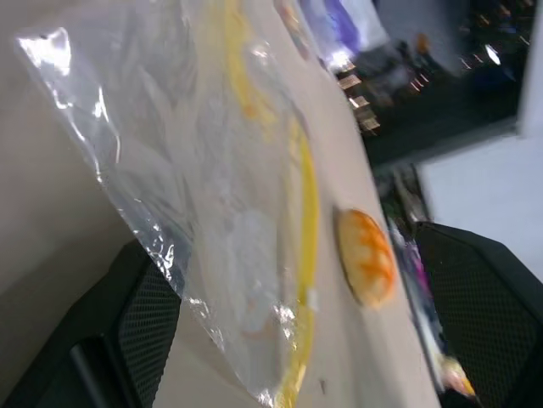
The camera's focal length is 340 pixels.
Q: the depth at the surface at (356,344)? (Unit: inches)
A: About 9.7 inches
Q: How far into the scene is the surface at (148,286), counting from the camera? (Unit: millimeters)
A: About 69 millimeters
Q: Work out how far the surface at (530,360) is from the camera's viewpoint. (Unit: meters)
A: About 0.059 meters
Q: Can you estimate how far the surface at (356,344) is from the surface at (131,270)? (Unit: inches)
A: About 8.6 inches
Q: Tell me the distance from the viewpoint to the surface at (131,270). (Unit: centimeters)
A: About 6.9 centimeters
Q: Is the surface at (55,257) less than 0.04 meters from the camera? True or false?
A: False
